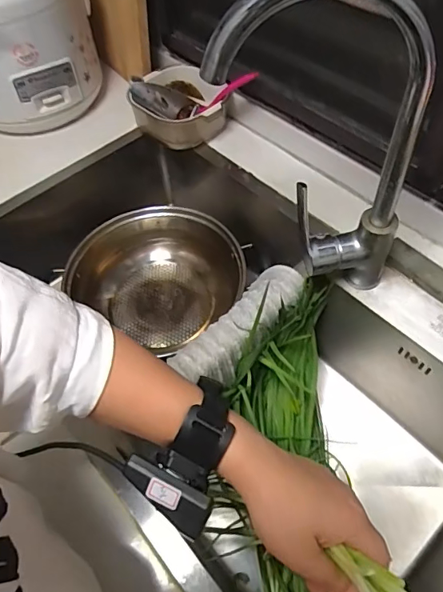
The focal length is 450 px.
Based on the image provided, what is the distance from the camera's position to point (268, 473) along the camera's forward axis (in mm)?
325

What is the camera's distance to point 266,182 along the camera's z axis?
718 millimetres

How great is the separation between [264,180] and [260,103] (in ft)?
0.435

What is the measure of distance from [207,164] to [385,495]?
0.569 m

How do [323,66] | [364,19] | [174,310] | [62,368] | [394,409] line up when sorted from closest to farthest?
[62,368], [364,19], [323,66], [394,409], [174,310]

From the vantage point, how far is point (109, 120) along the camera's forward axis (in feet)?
2.601

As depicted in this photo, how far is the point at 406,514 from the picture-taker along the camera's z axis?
0.618m

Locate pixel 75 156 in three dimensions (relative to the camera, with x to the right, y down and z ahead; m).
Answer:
(-0.251, -0.240, 0.762)

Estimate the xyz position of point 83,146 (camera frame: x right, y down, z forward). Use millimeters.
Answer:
(-243, -264, 779)

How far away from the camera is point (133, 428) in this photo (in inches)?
13.15

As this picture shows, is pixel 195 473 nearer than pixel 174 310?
Yes

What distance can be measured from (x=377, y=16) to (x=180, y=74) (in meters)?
0.361

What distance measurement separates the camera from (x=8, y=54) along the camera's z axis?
0.666 m

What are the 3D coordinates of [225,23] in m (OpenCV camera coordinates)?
(0.003, -0.209, 0.337)

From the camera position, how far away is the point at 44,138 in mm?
799

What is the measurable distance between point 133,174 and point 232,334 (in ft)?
1.513

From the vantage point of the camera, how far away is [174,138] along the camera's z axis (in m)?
0.739

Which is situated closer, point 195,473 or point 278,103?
point 195,473

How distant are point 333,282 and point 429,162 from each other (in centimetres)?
18.5

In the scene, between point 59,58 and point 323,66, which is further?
point 59,58

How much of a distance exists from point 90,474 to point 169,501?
0.178m

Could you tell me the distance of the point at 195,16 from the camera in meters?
0.791

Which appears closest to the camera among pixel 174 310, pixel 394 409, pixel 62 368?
pixel 62 368
